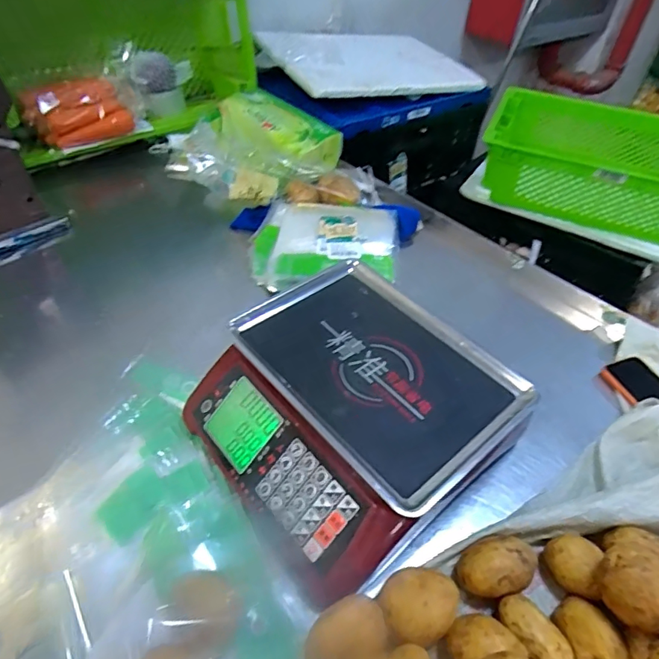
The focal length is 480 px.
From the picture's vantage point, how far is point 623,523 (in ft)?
1.785

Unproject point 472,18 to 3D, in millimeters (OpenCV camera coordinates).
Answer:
(380, -826, 1282)

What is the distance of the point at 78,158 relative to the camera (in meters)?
0.967

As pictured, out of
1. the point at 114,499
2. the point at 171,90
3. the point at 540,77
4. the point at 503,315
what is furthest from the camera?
the point at 540,77

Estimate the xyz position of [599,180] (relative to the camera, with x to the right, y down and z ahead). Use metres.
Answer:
(0.576, -0.319, 1.032)

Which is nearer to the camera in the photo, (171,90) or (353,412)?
(353,412)

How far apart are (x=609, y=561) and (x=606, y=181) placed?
2.747 feet

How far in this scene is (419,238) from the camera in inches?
37.69

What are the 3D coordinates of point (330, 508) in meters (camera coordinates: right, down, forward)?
(0.001, 0.191, 0.516)

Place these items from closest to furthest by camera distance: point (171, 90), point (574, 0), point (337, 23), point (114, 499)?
point (114, 499)
point (171, 90)
point (337, 23)
point (574, 0)

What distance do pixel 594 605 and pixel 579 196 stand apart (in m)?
0.869

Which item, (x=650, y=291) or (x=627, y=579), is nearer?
(x=627, y=579)

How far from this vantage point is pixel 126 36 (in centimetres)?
84.1

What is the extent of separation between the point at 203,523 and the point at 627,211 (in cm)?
106.2

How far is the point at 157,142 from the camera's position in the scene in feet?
3.375

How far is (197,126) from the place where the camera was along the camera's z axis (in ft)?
3.287

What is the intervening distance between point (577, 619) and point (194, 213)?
3.320ft

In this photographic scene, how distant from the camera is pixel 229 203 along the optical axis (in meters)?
1.091

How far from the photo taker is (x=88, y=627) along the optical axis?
43.8cm

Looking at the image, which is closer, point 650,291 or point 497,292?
point 497,292

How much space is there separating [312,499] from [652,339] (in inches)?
23.23

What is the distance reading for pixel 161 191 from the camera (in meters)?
1.055

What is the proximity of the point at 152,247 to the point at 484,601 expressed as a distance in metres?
0.874
